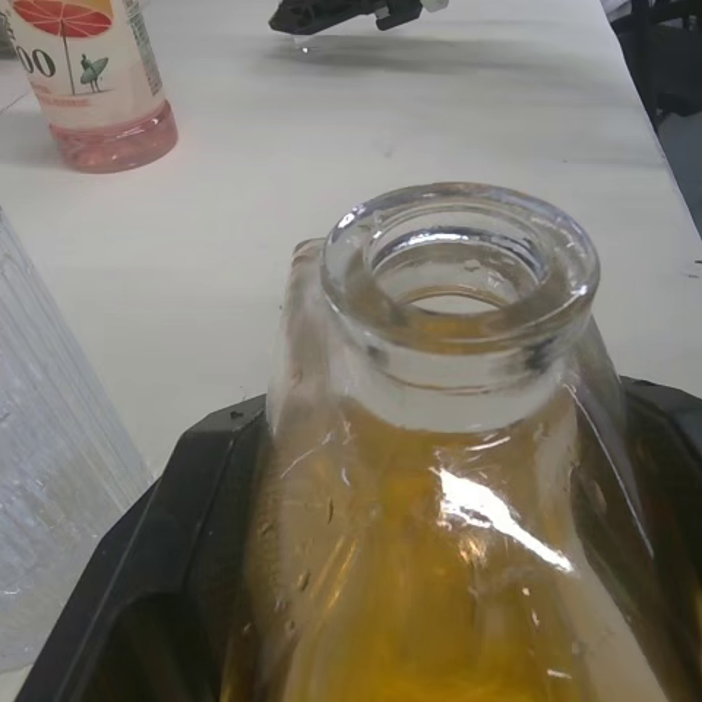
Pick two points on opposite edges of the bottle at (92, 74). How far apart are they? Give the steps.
Actual size ≈ 5.7 cm
Opposite edges: (35, 93), (152, 56)
Apparent size = √((152 − 35)² + (93 − 56)²) = 123 px
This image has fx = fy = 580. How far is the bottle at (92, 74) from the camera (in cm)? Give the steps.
Distance from the camera = focal length × actual size ÷ apparent size = 580 × 5.7 ÷ 123 = 26.9 cm
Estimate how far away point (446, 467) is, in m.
0.071
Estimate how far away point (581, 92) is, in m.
0.339
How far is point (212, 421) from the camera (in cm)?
8.5
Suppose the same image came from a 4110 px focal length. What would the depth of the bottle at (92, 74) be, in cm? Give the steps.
Distance from the camera = focal length × actual size ÷ apparent size = 4110 × 5.7 ÷ 123 = 190.5 cm
